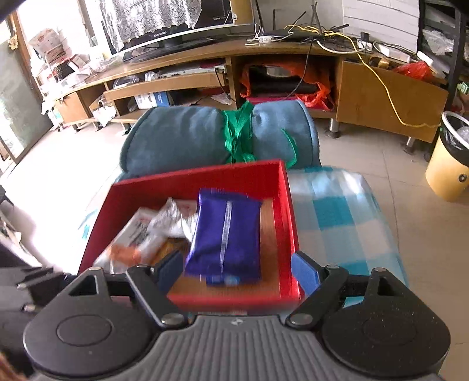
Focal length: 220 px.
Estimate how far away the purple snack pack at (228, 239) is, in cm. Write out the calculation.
Physical span ≈ 7.0 cm
Edge pixels: (194, 234), (259, 245)
Span in pixels = √((259 − 194)² + (245 − 234)²) = 66 px
Depth = focal length × physical span ÷ span in pixels = 220 × 7.0 ÷ 66 = 23.3 cm
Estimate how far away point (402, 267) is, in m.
0.236
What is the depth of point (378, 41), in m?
0.564
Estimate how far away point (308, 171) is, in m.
0.352
